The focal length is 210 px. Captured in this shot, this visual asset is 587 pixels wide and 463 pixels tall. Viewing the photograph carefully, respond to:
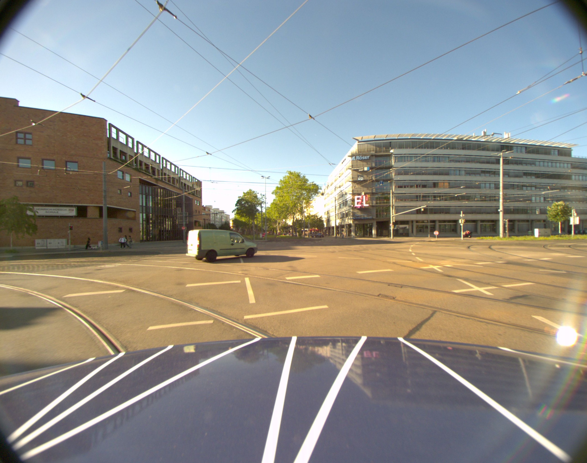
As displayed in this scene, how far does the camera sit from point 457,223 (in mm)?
53090

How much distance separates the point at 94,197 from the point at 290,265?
38.2 metres

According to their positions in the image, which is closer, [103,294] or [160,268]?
[103,294]

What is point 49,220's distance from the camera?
30.2 meters

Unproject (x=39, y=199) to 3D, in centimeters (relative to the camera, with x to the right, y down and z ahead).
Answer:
(-3690, -491, 2982)

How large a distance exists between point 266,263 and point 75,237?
122 ft

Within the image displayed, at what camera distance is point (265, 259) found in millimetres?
12657

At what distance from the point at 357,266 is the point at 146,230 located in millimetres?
46012

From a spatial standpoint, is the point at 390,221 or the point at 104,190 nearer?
the point at 104,190

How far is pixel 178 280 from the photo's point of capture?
743cm

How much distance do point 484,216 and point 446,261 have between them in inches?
2329

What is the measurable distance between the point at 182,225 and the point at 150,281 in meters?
48.9

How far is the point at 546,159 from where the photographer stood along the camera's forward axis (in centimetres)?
5684

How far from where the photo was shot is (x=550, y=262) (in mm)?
9917

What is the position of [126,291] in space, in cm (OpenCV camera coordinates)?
(-507, 172, 622)

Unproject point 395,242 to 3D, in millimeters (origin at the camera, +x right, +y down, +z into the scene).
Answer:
(14150, 1262, 28855)

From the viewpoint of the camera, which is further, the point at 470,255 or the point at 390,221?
the point at 390,221

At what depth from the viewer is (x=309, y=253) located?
15806 mm

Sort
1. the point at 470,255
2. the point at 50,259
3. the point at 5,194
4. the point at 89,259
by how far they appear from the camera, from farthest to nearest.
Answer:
the point at 5,194, the point at 50,259, the point at 89,259, the point at 470,255

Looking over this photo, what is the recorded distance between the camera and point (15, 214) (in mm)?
24698

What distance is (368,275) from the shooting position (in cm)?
778

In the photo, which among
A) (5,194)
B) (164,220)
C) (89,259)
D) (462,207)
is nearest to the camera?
(89,259)

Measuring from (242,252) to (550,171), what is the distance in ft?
291
